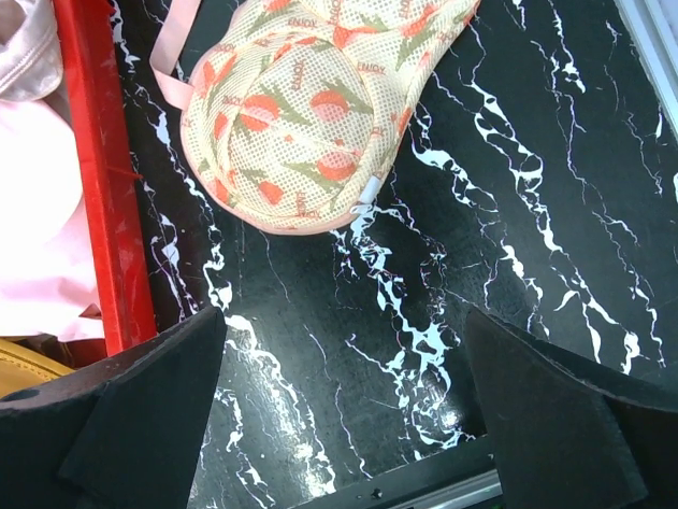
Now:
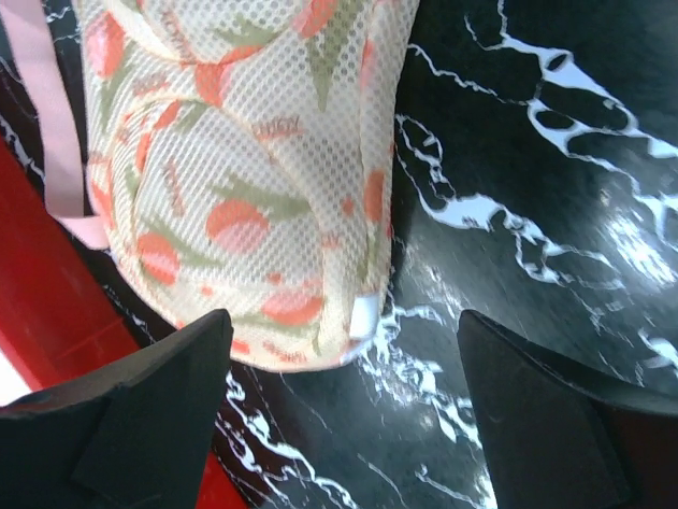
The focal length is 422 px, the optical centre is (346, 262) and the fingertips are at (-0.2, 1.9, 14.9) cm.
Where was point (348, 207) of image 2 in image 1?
[393, 117]
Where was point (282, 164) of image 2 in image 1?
[367, 86]
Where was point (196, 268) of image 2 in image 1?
[290, 121]
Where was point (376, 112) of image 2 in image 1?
[420, 82]
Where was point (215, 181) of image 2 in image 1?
[327, 79]
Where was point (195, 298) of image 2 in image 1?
[272, 143]
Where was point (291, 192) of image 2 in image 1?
[366, 101]
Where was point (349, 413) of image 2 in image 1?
[311, 285]
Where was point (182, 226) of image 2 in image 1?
[294, 95]
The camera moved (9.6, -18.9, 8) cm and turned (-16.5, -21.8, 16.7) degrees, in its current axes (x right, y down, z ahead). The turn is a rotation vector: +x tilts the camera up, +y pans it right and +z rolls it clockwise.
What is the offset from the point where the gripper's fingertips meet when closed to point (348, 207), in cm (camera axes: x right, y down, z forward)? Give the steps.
In image 1: (393, 117)
Lens distortion: small
Without the rotation = (393, 117) rotated by (16.5, 21.8, -16.7) degrees = (514, -104)
Disparity in y = -104 - 207 = -311 px
Pixels from centre = -104 - 262 = -366 px
Depth = (focal length * move down - pixels from centre * move ahead) / disparity = (422 * (-18.9) - (-366) * 8) / (-311) = (-7975.8 - (-2928)) / (-311) = -5047.8 / (-311) = 16.2 cm
Right of the camera = (x - centre x) * depth / focal length = (348 - 346) * 16.2 / 422 = 0.1 cm
Down from the camera = (y - centre y) * depth / focal length = (207 - 262) * 16.2 / 422 = -2.1 cm
Offset = (right, down, depth) - fingertips = (0.1, -2.1, 16.2) - (-0.2, 1.9, 14.9) = (0.3, -4.0, 1.3) cm
If I closed now, would that point be between the fingertips? no
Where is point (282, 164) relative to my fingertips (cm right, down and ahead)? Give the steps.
In image 1: (367, 86)
Lens distortion: small
Without the rotation = (367, 86) rotated by (16.5, 21.8, -16.7) degrees = (469, -129)
Disparity in y = -129 - 164 = -293 px
Pixels from centre = -129 - 262 = -391 px
Depth = (focal length * move down - pixels from centre * move ahead) / disparity = (422 * (-18.9) - (-391) * 8) / (-293) = (-7975.8 - (-3128)) / (-293) = -4847.8 / (-293) = 16.5 cm
Right of the camera = (x - centre x) * depth / focal length = (282 - 346) * 16.5 / 422 = -2.5 cm
Down from the camera = (y - centre y) * depth / focal length = (164 - 262) * 16.5 / 422 = -3.8 cm
Offset = (right, down, depth) - fingertips = (-2.5, -3.8, 16.5) - (-0.2, 1.9, 14.9) = (-2.3, -5.7, 1.6) cm
If I closed now, would that point be between the fingertips? no
